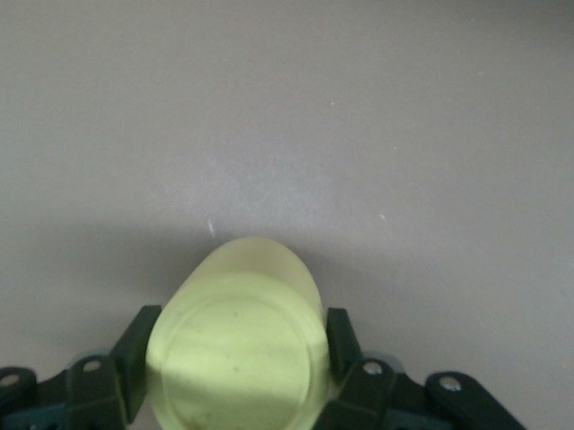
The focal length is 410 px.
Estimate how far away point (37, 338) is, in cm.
21.2
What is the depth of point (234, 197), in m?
0.225
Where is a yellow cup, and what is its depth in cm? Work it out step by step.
Pixel: (237, 346)
Endpoints: (151, 333), (324, 333)
Size in the image = 324 − 151 = 173 px
Physical size ≈ 5.5 cm
Depth = focal length × physical size / size in the image = 410 × 5.5 / 173 = 13.0 cm
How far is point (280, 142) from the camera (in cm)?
23.0
